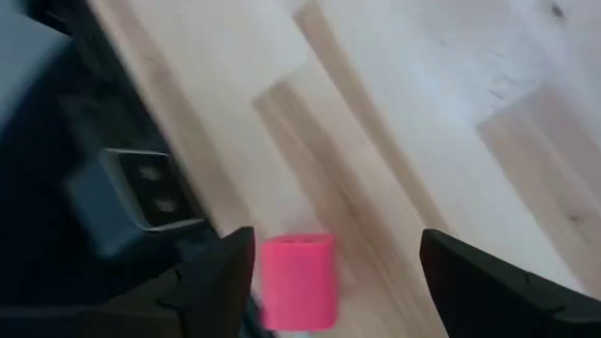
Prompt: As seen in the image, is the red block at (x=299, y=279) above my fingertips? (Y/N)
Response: N

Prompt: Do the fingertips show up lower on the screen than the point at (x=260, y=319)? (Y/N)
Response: N

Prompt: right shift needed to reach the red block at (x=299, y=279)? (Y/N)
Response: N

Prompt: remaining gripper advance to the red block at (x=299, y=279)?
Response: 0.8 in

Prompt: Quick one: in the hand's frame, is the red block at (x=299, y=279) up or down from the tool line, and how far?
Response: down 1.2 in

